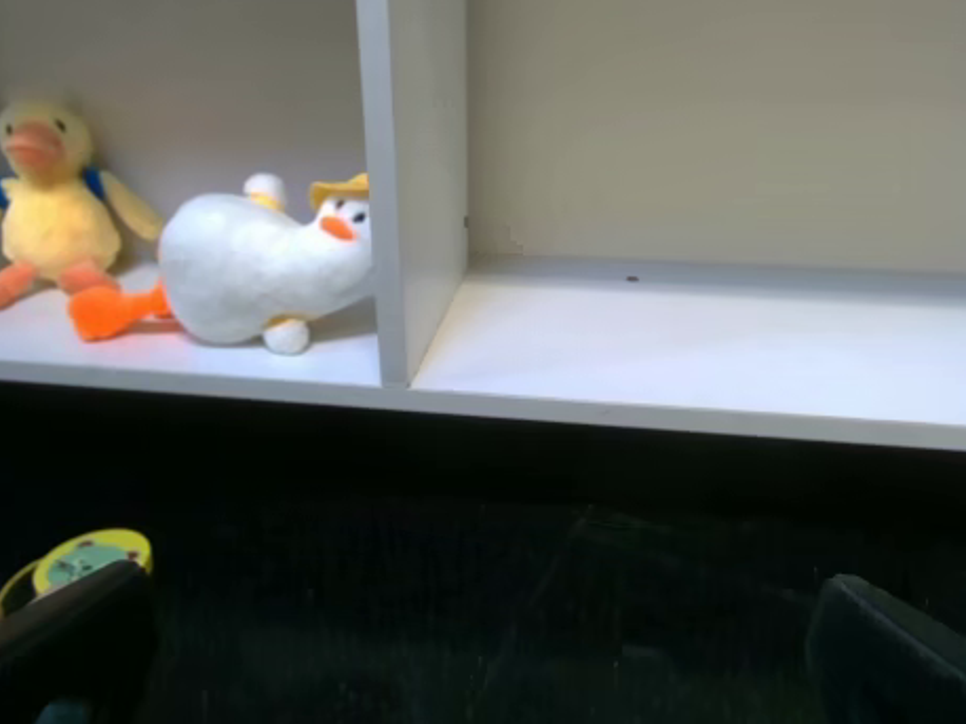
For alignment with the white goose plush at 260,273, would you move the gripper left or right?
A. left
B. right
A
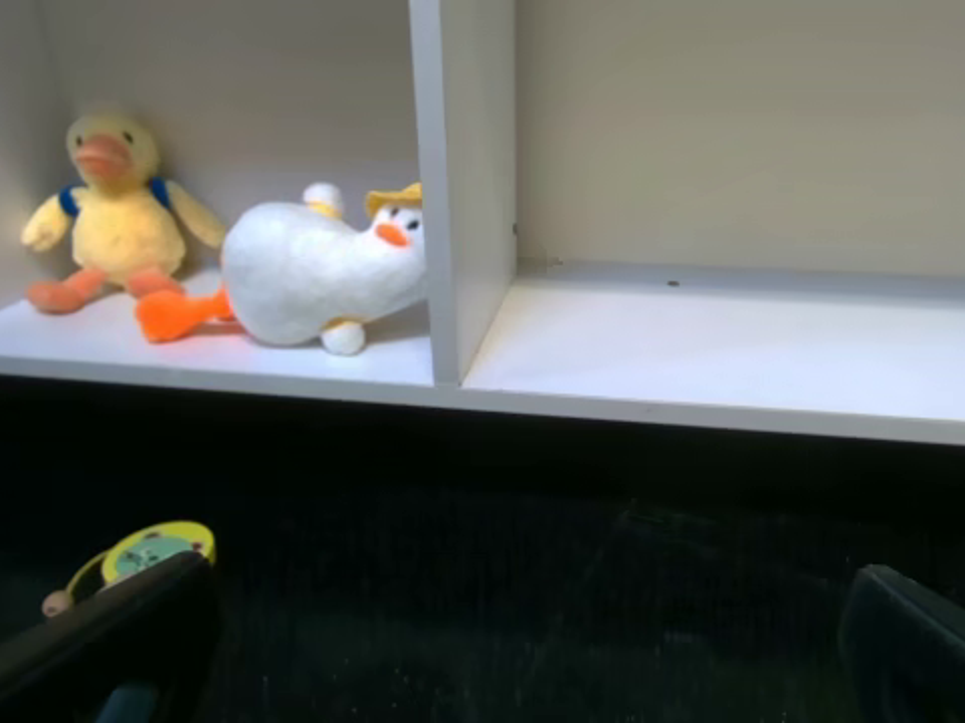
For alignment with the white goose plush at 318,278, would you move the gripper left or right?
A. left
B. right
A
